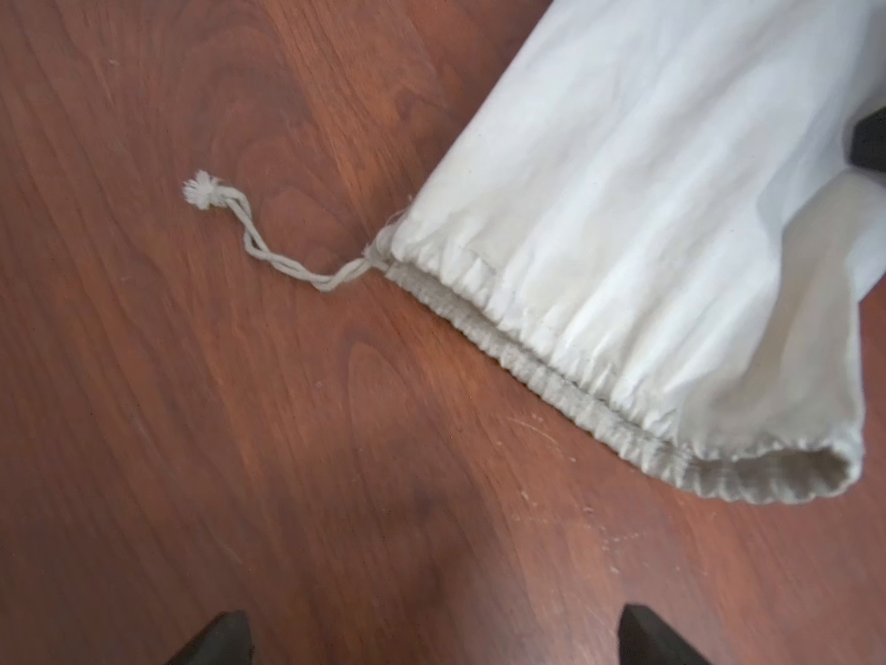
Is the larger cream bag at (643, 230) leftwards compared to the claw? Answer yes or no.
no
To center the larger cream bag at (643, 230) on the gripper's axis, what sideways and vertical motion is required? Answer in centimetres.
right by 6.9 centimetres; up by 6.8 centimetres
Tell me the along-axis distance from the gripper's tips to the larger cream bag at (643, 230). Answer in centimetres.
around 8.5 centimetres
